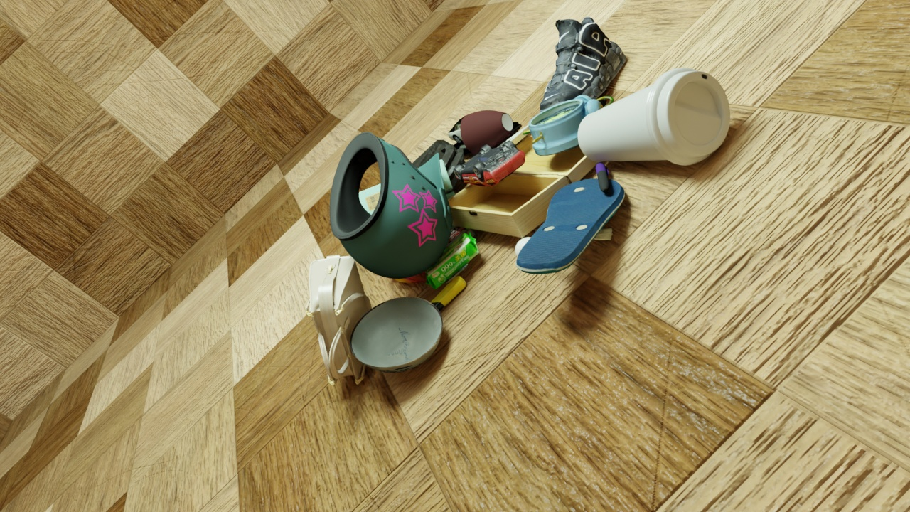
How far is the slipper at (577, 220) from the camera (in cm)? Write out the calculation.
Opposite edges: (612, 179), (533, 273)
Actual span parallel to the image plane: about 17.4 cm
Span in pixels = sqrt((612 - 533)^2 + (273 - 179)^2) = 123 px
Focal length: about 650 px
Distance = focal length * actual span / span in pixels = 650 * 17.4 / 123 = 92.0 cm
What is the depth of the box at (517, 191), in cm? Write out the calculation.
Opposite edges: (474, 230), (573, 148)
Actual span parallel to the image plane: about 22.9 cm
Span in pixels = sqrt((573 - 474)^2 + (230 - 148)^2) = 129 px
Distance = focal length * actual span / span in pixels = 650 * 22.9 / 129 = 115.4 cm
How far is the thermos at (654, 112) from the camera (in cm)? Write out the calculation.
Opposite edges: (590, 159), (722, 87)
Actual span parallel to the image plane: about 22.3 cm
Span in pixels = sqrt((722 - 590)^2 + (159 - 87)^2) = 150 px
Distance = focal length * actual span / span in pixels = 650 * 22.3 / 150 = 96.6 cm
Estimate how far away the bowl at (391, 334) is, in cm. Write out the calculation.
Opposite edges: (351, 334), (442, 334)
Actual span parallel to the image plane: about 14.4 cm
Span in pixels = 442 - 351 = 91 px
Distance = focal length * actual span / span in pixels = 650 * 14.4 / 91 = 102.9 cm
